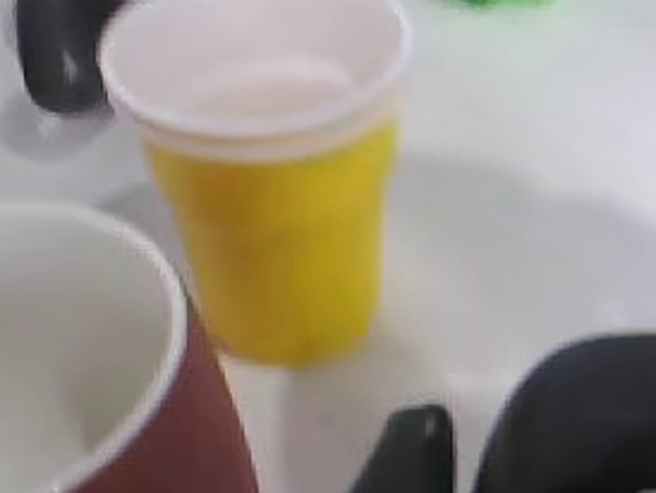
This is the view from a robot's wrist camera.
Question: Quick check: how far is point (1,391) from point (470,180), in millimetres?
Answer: 163

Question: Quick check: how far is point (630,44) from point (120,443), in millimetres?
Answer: 281

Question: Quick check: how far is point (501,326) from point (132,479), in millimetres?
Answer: 142

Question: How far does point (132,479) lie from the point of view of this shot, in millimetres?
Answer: 196

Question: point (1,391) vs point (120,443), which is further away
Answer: point (1,391)

